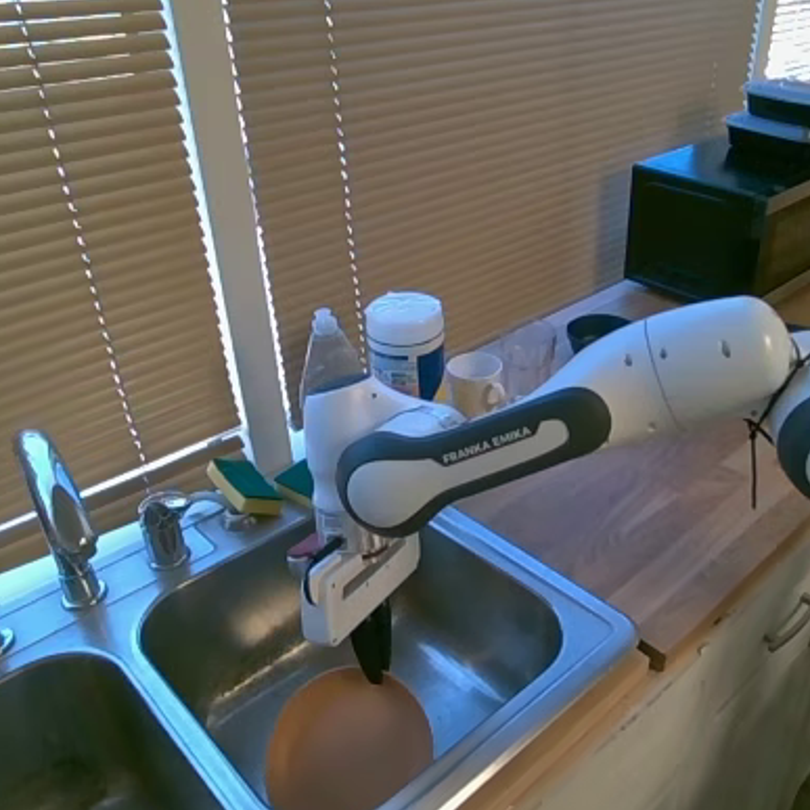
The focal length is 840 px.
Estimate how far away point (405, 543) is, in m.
0.984
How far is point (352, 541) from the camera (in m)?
0.878
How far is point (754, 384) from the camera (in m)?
0.731
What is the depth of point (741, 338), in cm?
71.8
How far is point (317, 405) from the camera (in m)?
0.855
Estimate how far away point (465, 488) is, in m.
0.751
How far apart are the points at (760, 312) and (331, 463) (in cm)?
43.8
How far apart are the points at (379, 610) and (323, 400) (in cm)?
25.9
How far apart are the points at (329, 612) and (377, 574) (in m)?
0.095
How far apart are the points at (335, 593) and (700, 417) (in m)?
0.399
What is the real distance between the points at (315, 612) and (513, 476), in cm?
26.4
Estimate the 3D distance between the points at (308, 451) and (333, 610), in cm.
16.3
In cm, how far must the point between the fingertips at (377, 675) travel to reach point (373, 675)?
1.2
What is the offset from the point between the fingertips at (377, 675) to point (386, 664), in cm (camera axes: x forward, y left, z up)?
-0.4, -1.0, 1.3
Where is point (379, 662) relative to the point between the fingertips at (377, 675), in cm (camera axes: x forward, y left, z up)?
-1.8, -0.4, 2.0
